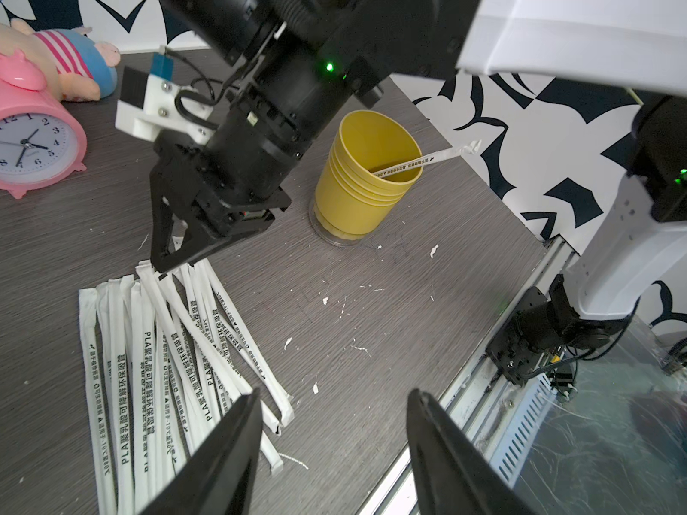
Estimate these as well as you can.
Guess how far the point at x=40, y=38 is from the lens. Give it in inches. 12.5
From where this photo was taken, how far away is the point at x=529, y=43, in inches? 5.8
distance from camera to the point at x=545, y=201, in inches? 27.7
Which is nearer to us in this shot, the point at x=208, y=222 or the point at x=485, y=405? point at x=208, y=222
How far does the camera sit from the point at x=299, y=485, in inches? 11.9
